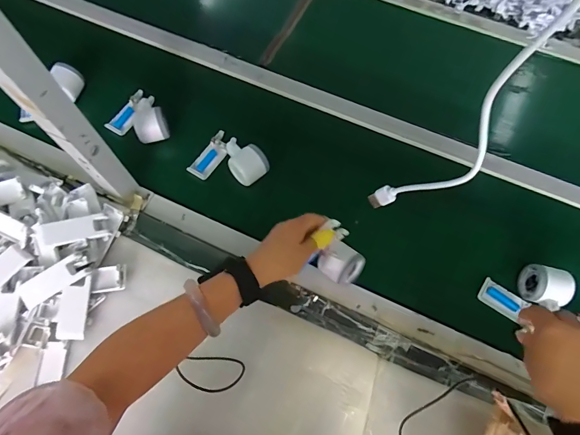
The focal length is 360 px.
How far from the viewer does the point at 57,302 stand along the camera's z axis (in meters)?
0.52

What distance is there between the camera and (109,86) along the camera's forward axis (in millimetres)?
720

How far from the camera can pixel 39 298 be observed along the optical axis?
516mm

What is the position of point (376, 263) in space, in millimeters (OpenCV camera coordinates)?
(210, 112, 875)

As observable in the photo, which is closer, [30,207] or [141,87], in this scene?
[30,207]

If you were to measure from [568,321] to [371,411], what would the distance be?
27.7 cm

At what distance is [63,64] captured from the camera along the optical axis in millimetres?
696

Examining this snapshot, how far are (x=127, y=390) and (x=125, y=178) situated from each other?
350 millimetres

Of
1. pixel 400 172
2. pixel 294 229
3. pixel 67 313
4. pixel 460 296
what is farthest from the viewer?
pixel 400 172

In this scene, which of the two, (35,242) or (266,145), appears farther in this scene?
(266,145)

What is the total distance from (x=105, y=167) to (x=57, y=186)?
12.9 cm

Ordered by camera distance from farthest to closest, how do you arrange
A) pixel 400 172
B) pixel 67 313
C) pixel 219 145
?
pixel 400 172 > pixel 219 145 > pixel 67 313

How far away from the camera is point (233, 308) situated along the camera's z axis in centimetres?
41.8

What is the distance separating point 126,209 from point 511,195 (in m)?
0.74

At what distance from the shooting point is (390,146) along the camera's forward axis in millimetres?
863

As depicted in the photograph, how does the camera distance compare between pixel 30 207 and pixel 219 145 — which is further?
pixel 219 145

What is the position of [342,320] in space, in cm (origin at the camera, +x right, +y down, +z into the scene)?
(8.4, 16.4, 56.6)

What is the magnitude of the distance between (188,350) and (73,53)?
0.65 meters

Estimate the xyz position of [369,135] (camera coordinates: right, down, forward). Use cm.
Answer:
(18.6, -19.1, 85.8)

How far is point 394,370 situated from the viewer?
0.54 m

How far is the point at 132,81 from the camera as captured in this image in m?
0.72

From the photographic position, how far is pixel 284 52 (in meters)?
0.80

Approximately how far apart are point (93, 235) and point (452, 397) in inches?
23.39
